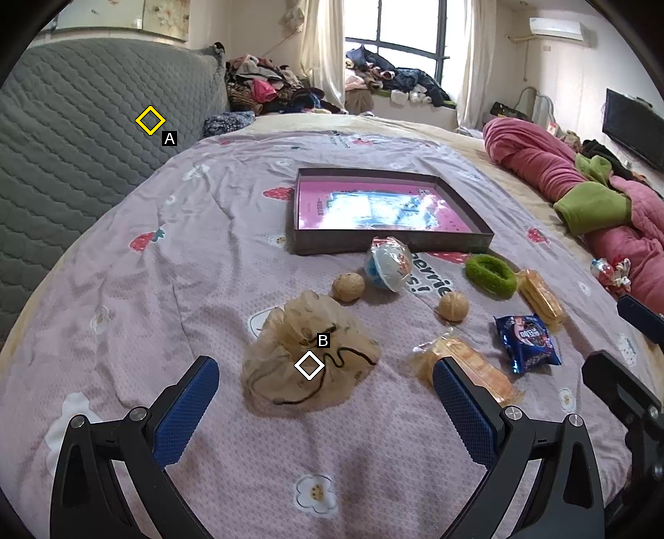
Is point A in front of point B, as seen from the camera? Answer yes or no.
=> No
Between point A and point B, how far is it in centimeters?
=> 93.6 centimetres
